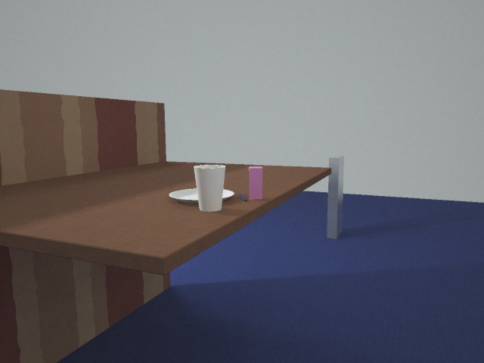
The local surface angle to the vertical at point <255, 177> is 0°.
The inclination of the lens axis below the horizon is 8°.
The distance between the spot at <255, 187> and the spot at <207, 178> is 19 cm.
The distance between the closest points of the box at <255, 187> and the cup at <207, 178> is 11 cm.
